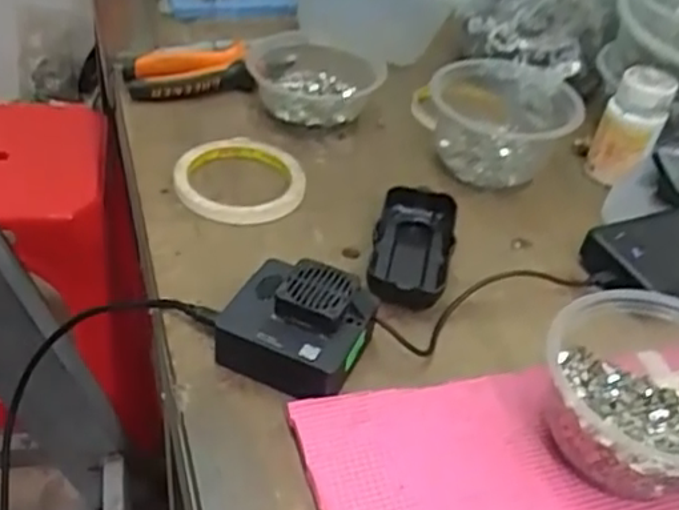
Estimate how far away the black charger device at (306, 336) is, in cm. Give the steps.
Opposite edges: (231, 298), (361, 354)
Actual size ≈ 8.4 cm
Size in the image = √((361 − 231)² + (354 − 298)²) = 142 px
Focal length ≈ 770 px
Depth = focal length × actual size / size in the image = 770 × 8.4 / 142 = 45.5 cm
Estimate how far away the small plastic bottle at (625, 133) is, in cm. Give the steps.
Opposite edges: (659, 69), (601, 184)
Actual size ≈ 10.1 cm
Size in the image = √((659 − 601)² + (184 − 69)²) = 129 px
Depth = focal length × actual size / size in the image = 770 × 10.1 / 129 = 60.3 cm
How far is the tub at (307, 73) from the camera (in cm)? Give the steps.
Opposite edges: (246, 44), (373, 93)
Actual size ≈ 11.7 cm
Size in the image = √((373 − 246)² + (93 − 44)²) = 136 px
Depth = focal length × actual size / size in the image = 770 × 11.7 / 136 = 66.2 cm
